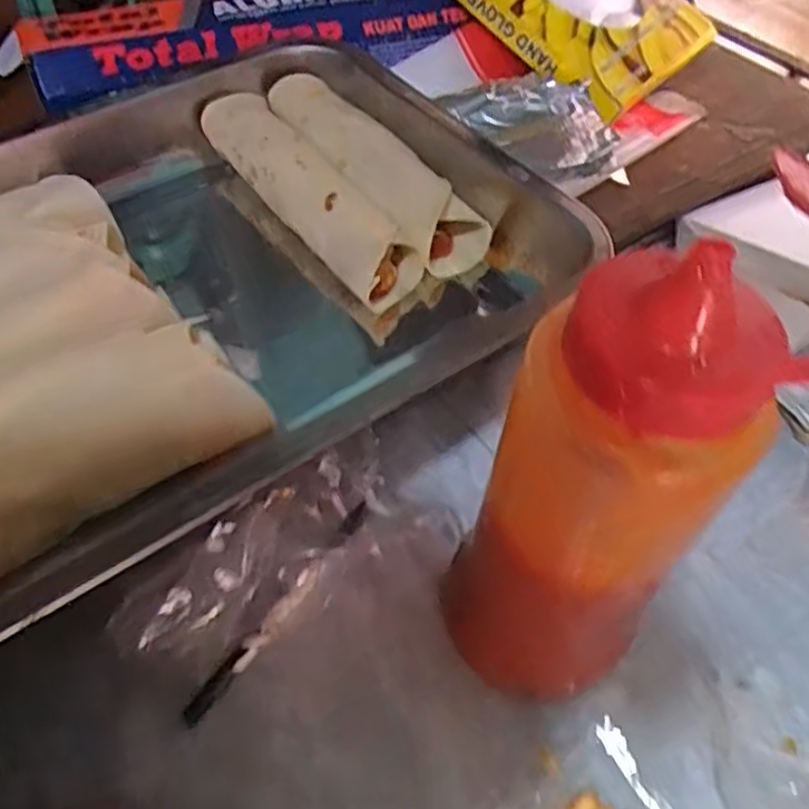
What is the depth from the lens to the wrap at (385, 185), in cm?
38.6
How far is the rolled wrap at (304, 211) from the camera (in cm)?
37.6
